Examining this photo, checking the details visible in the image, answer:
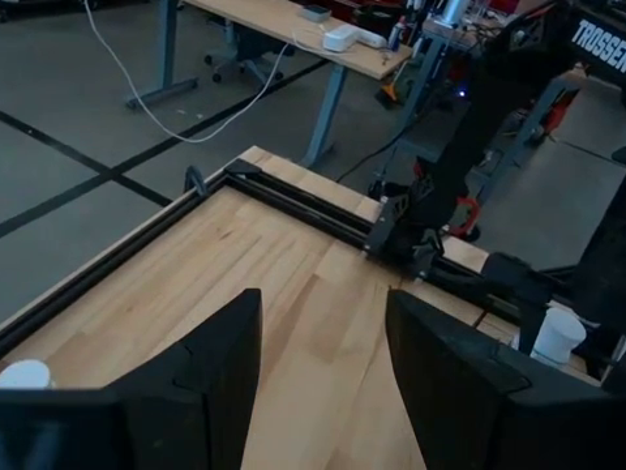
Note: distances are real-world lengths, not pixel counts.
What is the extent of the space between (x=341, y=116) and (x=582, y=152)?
2.515 meters

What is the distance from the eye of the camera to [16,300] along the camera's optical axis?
1.506 metres

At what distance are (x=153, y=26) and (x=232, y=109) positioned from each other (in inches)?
72.69

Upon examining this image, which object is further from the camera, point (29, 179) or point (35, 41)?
point (35, 41)

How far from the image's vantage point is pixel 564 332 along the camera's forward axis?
423 millimetres

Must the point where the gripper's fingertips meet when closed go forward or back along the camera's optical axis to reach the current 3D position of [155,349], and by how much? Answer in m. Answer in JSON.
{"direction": "forward", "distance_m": 0.428}

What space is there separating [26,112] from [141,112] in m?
0.694

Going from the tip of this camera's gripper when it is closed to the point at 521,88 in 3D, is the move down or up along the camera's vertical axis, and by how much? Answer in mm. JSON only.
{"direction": "up", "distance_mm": 203}

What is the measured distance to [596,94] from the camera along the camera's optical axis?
5.525 meters

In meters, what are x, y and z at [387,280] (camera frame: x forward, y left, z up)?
(0.770, -0.134, -0.081)

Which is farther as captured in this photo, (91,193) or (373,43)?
(373,43)

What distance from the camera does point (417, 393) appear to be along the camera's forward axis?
8.7 centimetres

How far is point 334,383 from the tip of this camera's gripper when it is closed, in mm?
498

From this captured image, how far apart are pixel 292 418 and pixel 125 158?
2299 millimetres

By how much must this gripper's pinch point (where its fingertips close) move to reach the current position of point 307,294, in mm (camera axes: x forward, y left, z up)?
(579, 15, -77)

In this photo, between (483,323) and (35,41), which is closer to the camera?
(483,323)

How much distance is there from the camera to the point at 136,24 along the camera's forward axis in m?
4.246

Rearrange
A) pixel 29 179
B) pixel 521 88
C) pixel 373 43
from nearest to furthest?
pixel 521 88
pixel 29 179
pixel 373 43

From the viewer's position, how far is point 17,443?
1.30 inches

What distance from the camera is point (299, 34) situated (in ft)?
7.798

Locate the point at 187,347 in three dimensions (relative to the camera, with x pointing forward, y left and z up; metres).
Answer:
(0.071, 0.022, -0.019)

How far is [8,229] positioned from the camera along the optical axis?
5.796ft

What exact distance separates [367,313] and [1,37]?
156.40 inches

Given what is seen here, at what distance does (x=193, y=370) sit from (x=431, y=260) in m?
0.766

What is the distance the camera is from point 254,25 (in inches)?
92.23

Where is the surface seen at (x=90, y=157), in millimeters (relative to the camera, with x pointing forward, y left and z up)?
(2349, 1274, 445)

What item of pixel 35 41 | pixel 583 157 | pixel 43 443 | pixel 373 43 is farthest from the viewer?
pixel 583 157
